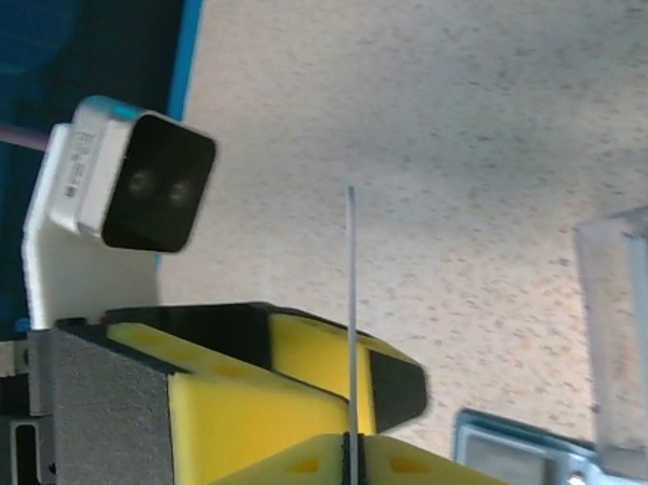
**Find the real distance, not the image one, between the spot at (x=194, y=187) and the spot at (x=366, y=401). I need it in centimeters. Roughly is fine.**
9

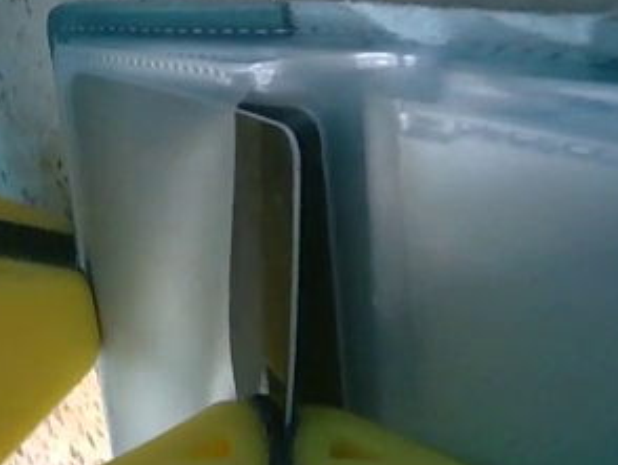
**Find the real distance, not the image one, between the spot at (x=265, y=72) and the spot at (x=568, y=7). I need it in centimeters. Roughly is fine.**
3

